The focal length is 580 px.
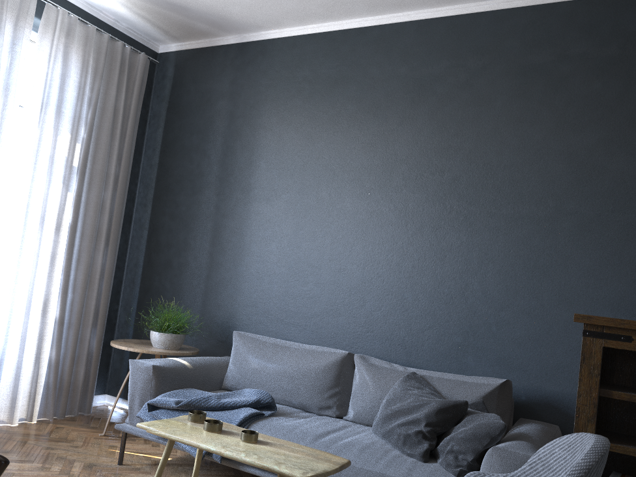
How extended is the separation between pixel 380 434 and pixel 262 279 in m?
1.59

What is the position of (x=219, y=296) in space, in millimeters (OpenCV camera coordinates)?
(-720, 429, 4238)

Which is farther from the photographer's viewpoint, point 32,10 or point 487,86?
point 32,10

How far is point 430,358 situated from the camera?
3.41 meters

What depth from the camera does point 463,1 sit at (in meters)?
3.58

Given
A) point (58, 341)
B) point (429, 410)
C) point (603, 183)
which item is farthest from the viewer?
point (58, 341)

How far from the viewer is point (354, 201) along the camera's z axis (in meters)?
3.81

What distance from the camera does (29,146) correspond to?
378 centimetres

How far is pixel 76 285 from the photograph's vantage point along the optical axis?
13.6 feet

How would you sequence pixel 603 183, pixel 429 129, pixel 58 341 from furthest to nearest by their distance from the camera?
pixel 58 341, pixel 429 129, pixel 603 183

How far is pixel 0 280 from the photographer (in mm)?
3659

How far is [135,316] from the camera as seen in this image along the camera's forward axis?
4622mm

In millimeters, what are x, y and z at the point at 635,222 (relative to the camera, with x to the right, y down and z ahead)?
(1646, -82, 2992)

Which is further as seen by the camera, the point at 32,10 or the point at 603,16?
the point at 32,10

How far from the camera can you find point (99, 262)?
4.25 meters

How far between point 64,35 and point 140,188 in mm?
1305

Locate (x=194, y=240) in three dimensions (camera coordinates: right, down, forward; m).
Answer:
(-0.95, 0.02, 4.43)

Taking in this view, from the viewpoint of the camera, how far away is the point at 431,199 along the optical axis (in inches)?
140

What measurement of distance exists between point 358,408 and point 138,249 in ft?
8.00

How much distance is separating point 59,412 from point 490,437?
3046 mm

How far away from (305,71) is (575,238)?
2167 mm

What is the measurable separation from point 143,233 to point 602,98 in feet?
11.2

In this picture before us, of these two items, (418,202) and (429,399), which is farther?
(418,202)
